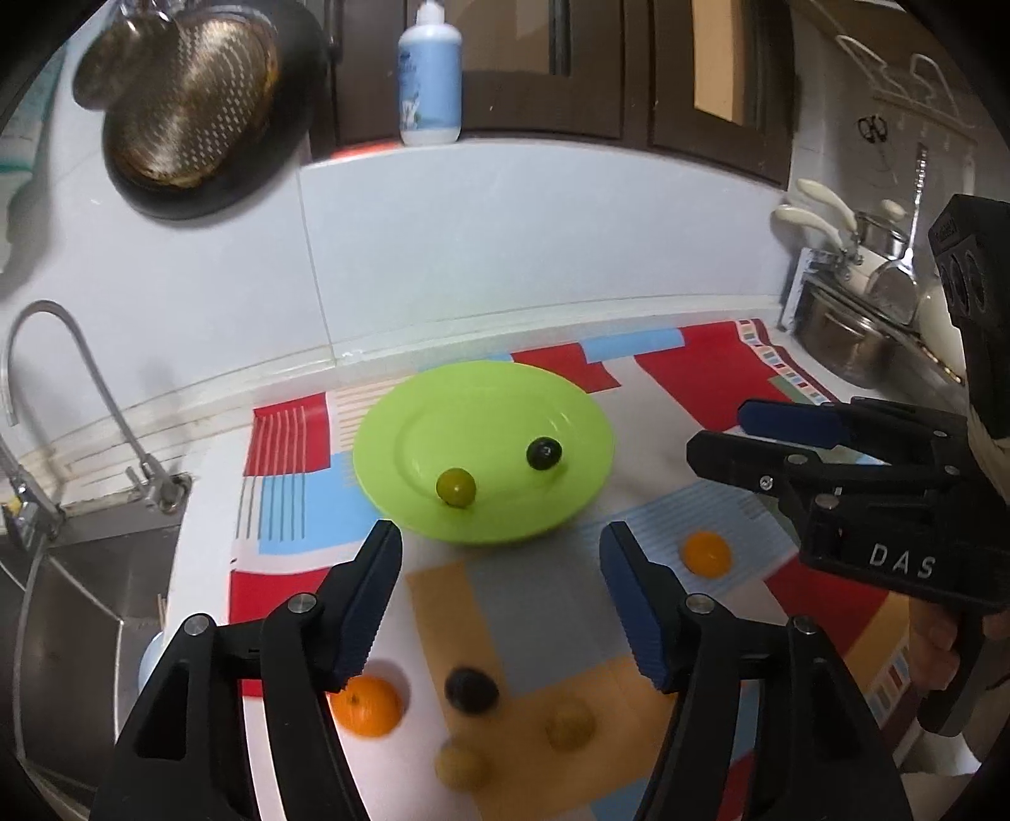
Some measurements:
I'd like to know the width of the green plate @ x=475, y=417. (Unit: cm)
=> 21.5 cm or so.
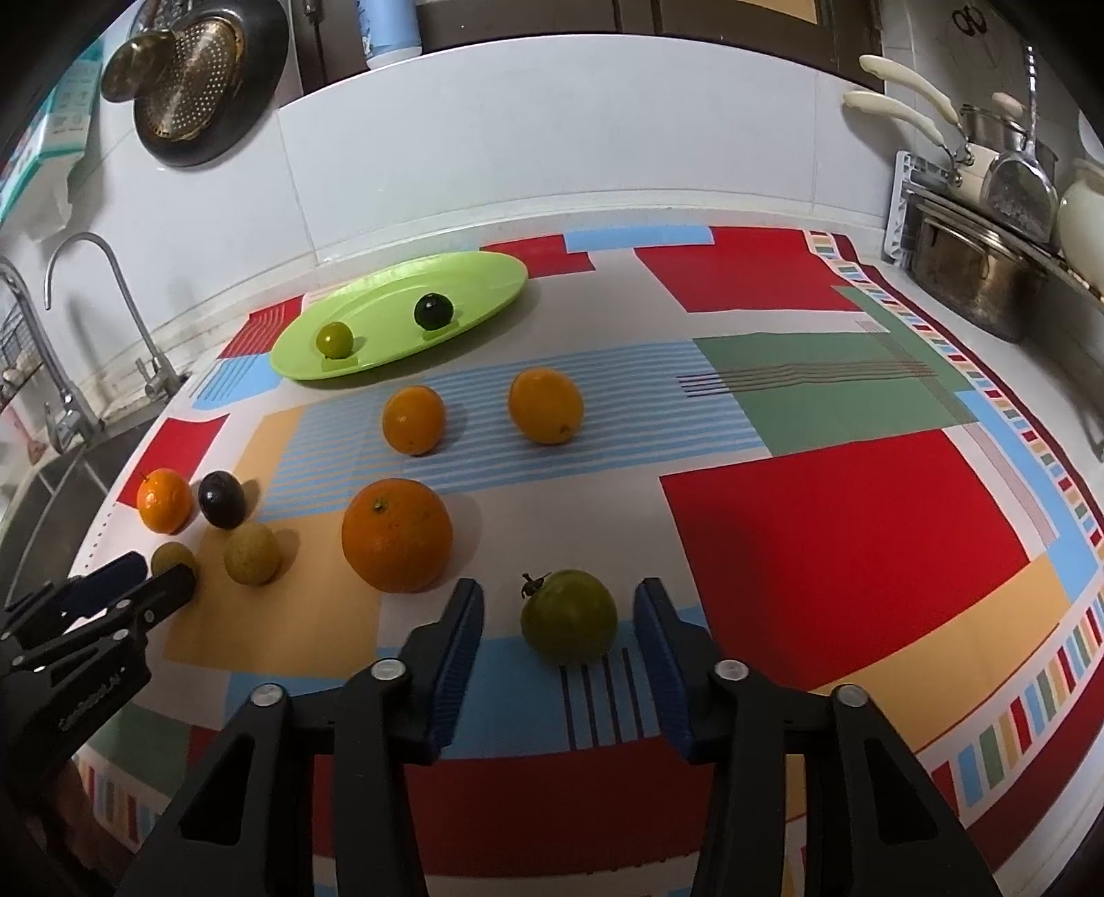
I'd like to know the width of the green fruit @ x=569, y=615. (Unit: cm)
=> 2.7 cm or so.
